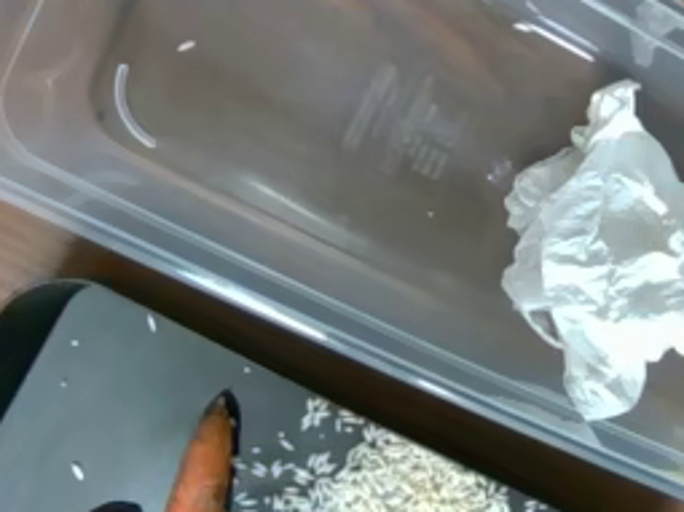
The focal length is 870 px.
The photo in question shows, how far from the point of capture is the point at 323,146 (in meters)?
0.341

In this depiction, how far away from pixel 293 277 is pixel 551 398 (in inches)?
4.48

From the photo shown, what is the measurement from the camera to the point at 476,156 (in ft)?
1.110

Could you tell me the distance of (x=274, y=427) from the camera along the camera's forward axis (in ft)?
1.170

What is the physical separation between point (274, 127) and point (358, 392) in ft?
0.355

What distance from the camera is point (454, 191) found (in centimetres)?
34.1

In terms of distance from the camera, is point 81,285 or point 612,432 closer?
point 612,432

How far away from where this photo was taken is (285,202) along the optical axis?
13.57 inches

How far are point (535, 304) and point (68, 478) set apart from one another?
19.2 centimetres

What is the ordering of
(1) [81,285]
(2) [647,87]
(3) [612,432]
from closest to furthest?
(3) [612,432]
(2) [647,87]
(1) [81,285]

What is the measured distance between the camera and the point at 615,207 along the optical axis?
0.953 ft

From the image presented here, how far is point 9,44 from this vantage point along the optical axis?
26.6cm

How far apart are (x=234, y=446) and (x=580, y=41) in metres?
0.205

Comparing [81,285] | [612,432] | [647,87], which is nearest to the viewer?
[612,432]

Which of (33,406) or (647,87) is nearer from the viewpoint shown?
(647,87)

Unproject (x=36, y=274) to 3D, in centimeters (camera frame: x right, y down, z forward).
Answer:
(-10.9, 0.7, 35.5)

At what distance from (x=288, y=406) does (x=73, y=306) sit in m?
0.086

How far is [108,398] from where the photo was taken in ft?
1.170

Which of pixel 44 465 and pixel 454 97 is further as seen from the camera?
pixel 44 465

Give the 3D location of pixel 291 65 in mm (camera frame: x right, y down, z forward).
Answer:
(-17, -71, 337)

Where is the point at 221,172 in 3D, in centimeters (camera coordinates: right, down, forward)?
(-4.3, -3.1, 34.4)

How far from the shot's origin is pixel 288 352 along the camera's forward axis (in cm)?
35.3

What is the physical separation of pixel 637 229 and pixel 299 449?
160 millimetres
